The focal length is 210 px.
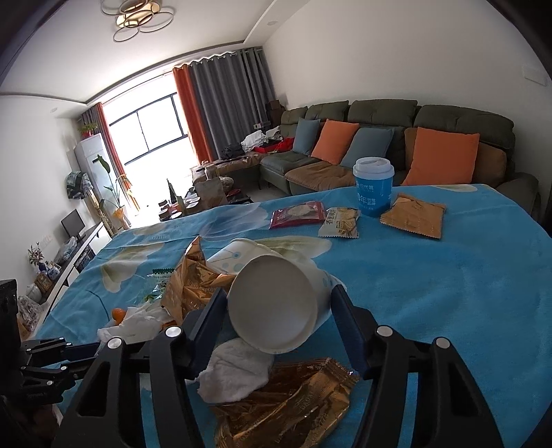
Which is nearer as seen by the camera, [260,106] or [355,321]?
[355,321]

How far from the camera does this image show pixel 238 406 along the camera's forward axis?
0.103 m

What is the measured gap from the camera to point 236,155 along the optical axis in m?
2.692

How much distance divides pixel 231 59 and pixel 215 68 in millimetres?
322

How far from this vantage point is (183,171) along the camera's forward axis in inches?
140.70

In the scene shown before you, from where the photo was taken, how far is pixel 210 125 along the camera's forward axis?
301.5cm

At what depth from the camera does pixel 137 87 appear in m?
2.272

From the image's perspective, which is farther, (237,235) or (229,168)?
(229,168)

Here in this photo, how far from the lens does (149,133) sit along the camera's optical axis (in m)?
2.944

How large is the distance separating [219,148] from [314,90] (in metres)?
1.851

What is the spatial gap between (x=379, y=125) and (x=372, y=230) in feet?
4.674

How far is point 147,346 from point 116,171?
385.5 cm

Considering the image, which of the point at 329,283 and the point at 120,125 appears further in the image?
the point at 120,125

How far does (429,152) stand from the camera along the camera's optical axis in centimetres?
82.4

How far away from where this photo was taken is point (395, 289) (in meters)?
0.163

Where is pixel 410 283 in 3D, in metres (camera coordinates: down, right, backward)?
(0.041, 0.120, -0.163)

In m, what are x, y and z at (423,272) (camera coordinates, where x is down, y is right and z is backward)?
(0.032, 0.140, -0.167)
